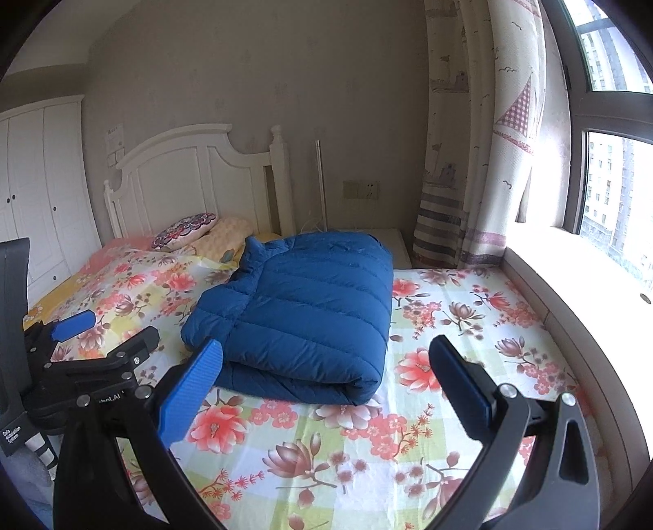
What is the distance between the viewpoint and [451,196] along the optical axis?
0.816 m

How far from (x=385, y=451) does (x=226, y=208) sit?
135.4 centimetres

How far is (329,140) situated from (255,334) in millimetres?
1074

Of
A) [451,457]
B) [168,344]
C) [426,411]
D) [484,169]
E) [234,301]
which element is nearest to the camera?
[451,457]

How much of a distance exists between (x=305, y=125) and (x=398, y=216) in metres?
0.648

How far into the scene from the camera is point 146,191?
130.6 centimetres

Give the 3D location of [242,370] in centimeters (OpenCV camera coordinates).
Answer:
(-10.7, 13.1, 29.2)

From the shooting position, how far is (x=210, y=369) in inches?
3.94

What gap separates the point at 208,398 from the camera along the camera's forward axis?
0.944ft

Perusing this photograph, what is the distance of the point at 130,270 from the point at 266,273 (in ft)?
1.630

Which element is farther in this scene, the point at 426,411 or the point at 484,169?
the point at 484,169

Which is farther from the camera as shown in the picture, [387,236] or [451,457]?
[387,236]

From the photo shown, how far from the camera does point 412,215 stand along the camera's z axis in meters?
1.206

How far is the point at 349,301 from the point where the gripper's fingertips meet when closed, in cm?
17.9

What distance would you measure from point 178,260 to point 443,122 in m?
1.001

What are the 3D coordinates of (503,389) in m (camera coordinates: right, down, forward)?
(0.061, 0.042, 0.063)

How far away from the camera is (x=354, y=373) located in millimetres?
235

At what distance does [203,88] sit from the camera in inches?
39.90

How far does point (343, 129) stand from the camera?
105.8cm

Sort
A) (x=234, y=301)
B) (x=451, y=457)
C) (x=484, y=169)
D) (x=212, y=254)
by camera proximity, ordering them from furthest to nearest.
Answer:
(x=212, y=254), (x=484, y=169), (x=234, y=301), (x=451, y=457)

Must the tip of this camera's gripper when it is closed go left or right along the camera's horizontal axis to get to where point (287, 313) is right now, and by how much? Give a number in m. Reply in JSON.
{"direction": "left", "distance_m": 0.046}

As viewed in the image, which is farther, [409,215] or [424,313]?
[409,215]

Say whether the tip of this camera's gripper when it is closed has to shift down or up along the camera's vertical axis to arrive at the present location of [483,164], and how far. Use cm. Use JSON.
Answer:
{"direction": "up", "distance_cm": 26.9}

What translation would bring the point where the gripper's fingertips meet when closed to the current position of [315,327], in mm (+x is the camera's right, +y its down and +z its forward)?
(-13, 28, 143)

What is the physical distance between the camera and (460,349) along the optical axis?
33.6 centimetres

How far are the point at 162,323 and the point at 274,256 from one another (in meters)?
0.297

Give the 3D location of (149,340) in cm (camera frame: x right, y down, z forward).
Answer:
(-12.7, 5.2, 14.3)
